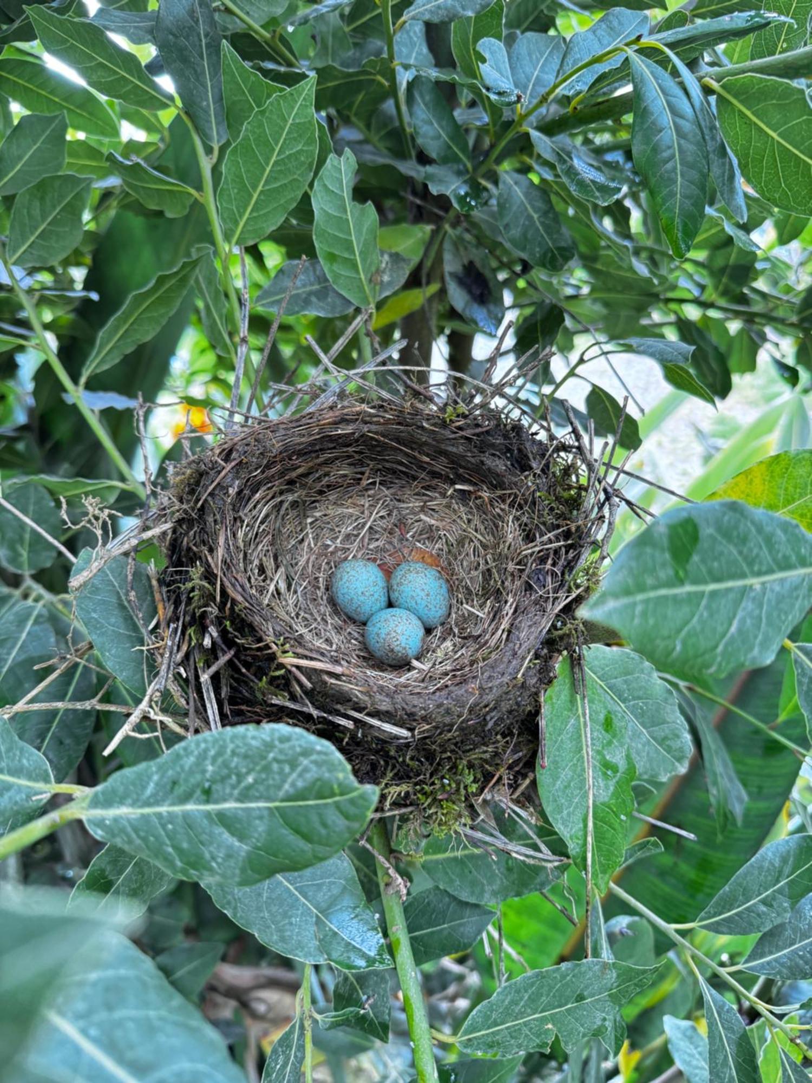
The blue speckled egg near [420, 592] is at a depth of 50cm.
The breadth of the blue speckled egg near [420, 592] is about 2cm.
